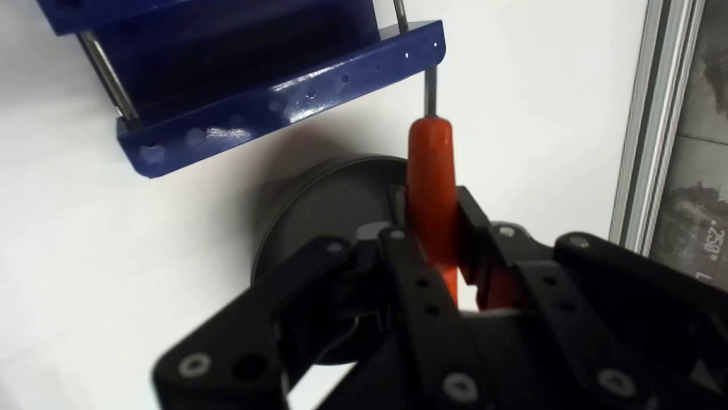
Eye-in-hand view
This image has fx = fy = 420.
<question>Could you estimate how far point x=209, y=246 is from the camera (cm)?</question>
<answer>29.6</answer>
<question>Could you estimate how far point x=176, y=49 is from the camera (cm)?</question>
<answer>25.1</answer>
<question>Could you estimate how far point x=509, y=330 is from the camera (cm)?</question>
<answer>9.0</answer>
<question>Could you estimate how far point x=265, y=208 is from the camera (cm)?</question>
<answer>30.6</answer>
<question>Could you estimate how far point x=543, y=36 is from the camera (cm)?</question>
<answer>37.3</answer>
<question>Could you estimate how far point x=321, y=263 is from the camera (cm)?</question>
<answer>11.1</answer>
